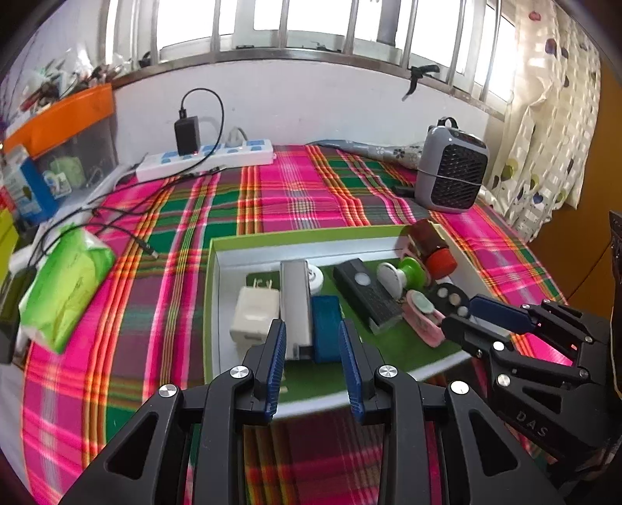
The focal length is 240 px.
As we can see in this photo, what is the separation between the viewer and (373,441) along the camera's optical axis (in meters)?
0.12

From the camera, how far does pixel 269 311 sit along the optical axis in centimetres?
16.4

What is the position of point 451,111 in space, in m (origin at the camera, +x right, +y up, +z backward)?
(0.364, 0.394, -0.444)

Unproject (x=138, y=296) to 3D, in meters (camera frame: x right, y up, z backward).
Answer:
(-0.160, -0.030, -0.182)

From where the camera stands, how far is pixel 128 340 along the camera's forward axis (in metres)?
0.15

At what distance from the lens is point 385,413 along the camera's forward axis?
64mm

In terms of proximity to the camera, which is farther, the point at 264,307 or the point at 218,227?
the point at 218,227

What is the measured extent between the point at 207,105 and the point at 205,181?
215mm

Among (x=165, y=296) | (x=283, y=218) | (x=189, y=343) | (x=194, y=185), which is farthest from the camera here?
(x=194, y=185)

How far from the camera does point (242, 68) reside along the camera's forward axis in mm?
343

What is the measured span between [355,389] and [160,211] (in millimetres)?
313

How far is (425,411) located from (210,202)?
1.011 feet

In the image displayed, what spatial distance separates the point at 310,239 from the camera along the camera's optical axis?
215mm

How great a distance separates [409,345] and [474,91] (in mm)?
738

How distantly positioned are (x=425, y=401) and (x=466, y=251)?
0.27 metres

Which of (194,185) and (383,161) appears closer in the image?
(194,185)

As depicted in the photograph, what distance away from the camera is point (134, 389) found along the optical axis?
0.410 ft

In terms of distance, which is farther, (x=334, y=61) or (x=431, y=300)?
(x=334, y=61)

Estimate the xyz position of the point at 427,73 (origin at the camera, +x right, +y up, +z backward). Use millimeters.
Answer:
(291, 475, -400)

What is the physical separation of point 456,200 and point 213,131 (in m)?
0.48

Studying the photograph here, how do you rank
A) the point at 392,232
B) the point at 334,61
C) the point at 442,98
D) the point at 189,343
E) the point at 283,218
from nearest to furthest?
the point at 189,343 < the point at 392,232 < the point at 283,218 < the point at 334,61 < the point at 442,98

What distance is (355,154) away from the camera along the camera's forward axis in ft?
1.49

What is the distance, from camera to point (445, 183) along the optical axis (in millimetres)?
286
